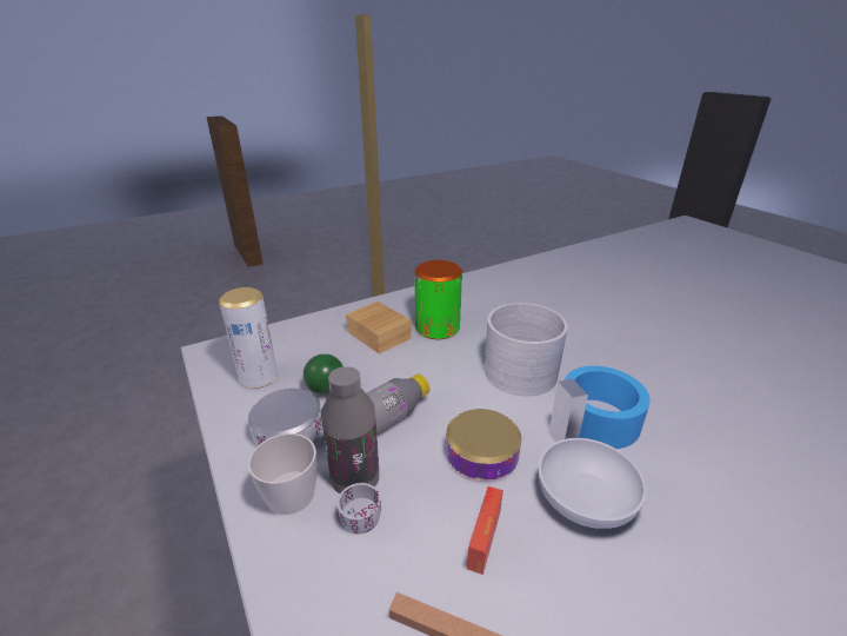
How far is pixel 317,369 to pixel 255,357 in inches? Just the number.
3.5
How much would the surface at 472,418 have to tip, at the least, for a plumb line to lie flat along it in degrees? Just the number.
90
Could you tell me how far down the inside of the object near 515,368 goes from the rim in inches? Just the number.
3.1
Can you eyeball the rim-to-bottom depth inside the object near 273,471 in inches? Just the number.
1.9
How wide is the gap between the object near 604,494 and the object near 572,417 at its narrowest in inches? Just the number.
0.5
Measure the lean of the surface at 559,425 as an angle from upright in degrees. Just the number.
0
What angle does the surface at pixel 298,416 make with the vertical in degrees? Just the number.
90
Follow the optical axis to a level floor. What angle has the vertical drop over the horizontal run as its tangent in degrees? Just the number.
31
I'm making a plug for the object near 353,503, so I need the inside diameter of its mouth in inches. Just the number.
1.5
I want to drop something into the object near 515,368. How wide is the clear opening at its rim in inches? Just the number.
3.9
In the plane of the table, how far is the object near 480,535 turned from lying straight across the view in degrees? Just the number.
69
